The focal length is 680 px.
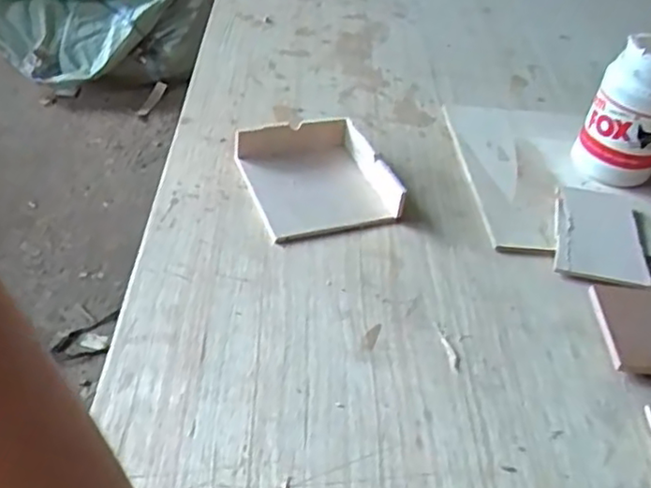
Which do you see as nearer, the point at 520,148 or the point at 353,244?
the point at 353,244

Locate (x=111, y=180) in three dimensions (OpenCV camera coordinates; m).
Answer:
(-0.563, -0.168, 1.780)

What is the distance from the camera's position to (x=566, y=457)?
440 mm

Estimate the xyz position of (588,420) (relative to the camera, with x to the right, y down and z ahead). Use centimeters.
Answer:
(18.0, 12.1, 46.3)

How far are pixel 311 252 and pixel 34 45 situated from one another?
162.8cm

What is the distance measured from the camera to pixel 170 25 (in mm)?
1869

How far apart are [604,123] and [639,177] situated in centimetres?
6.5

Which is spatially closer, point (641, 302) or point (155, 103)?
point (641, 302)

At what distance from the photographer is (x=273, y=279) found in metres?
0.53

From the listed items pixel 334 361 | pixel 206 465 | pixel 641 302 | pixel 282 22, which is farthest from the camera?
pixel 282 22

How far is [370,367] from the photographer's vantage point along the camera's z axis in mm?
472

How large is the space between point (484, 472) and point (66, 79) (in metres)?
1.77

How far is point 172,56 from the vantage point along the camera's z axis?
1.94 metres

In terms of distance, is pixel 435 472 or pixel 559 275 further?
pixel 559 275

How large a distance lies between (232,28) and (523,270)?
0.49 meters

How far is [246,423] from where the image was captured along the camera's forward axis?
1.401 feet

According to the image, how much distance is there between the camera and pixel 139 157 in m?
1.82

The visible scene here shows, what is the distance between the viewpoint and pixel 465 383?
1.554 ft

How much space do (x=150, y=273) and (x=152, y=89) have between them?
1658 millimetres

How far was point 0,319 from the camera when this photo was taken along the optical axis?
21.2 centimetres

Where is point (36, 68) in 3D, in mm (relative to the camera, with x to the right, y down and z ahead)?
(-801, -485, 1868)

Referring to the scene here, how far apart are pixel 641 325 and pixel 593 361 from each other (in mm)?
56

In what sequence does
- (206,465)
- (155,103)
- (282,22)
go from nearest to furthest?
1. (206,465)
2. (282,22)
3. (155,103)
